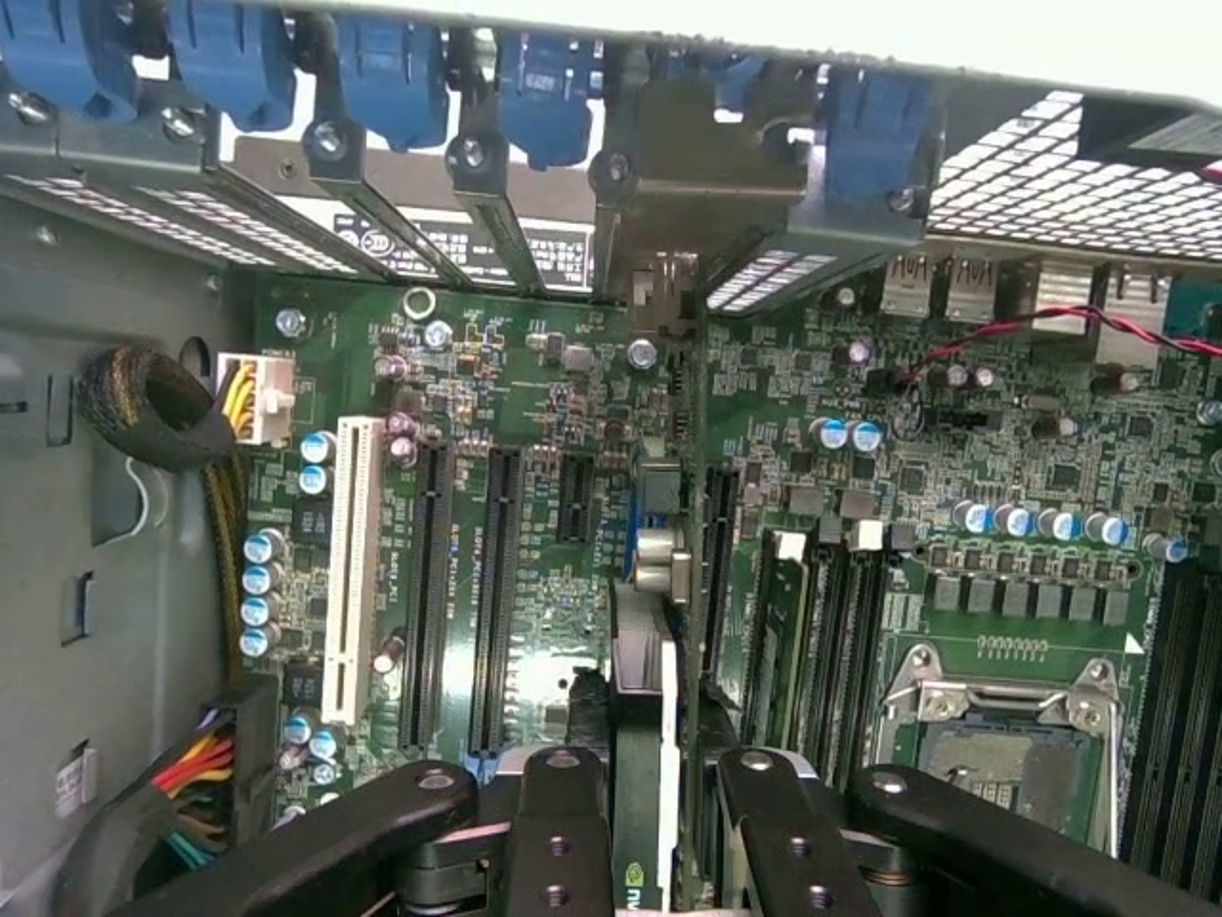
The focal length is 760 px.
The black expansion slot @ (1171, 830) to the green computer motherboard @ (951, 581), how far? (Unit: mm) 111 millimeters
